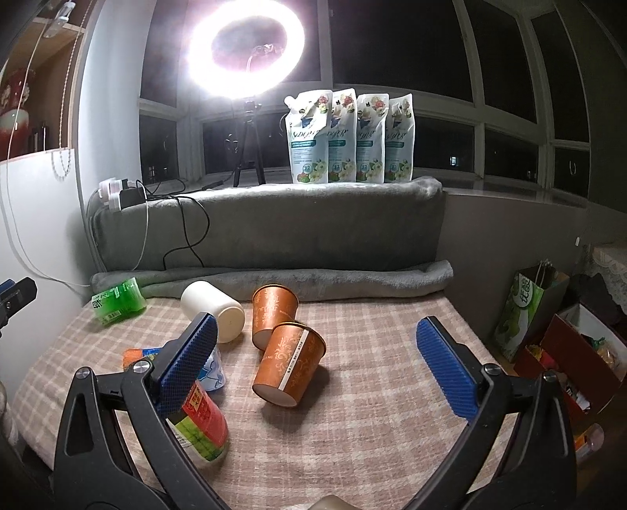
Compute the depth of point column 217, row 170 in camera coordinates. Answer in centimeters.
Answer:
116.0 cm
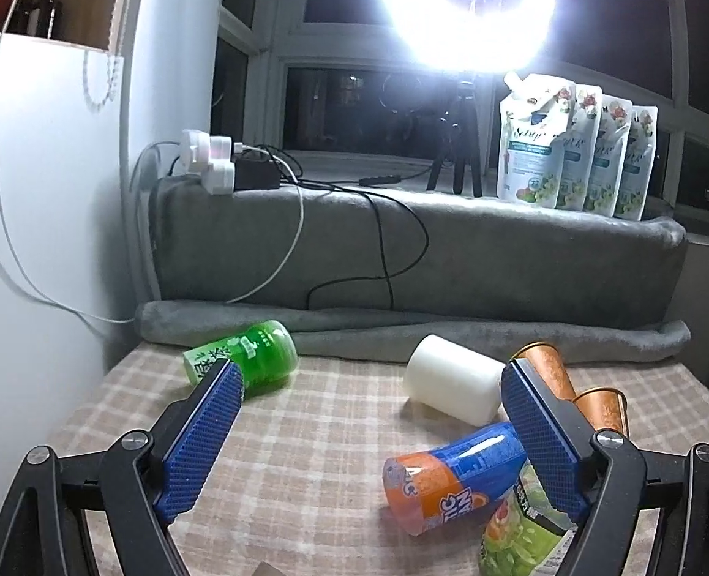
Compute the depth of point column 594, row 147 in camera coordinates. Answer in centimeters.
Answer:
50.3 cm
